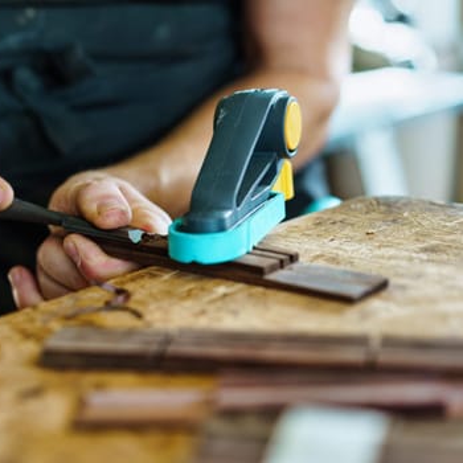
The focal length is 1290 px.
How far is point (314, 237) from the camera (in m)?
0.839
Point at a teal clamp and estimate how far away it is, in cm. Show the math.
Position in the image: (226, 237)
Endpoints: (169, 255), (283, 214)
Apparent size = sqrt((283 - 169)^2 + (255 - 214)^2) = 121 px
Real size: about 7.2 cm
Depth = focal length * real size / apparent size = 1290 * 7.2 / 121 = 76.8 cm
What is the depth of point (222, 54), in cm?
119.2
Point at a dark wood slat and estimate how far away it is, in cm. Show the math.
Position in the image: (258, 270)
Endpoints: (94, 238), (382, 289)
Apparent size = sqrt((382 - 94)^2 + (289 - 238)^2) = 292 px
Real size: about 17.1 cm
Depth = focal length * real size / apparent size = 1290 * 17.1 / 292 = 75.5 cm
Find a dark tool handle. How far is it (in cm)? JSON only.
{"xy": [20, 213], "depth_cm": 87.8}
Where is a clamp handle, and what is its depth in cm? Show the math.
Position in the image: (242, 158)
Endpoints: (201, 232), (281, 90)
Apparent size = sqrt((281 - 201)^2 + (232 - 90)^2) = 163 px
Real size: about 10.0 cm
Depth = focal length * real size / apparent size = 1290 * 10.0 / 163 = 79.1 cm
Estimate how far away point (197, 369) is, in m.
0.662
